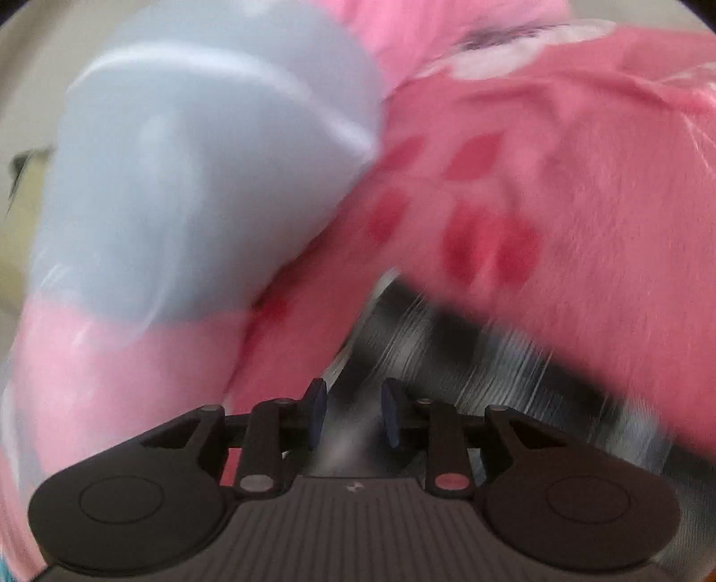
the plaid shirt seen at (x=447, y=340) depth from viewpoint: 14.8 cm
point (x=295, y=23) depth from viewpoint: 15.3 cm
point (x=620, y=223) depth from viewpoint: 10.4 cm
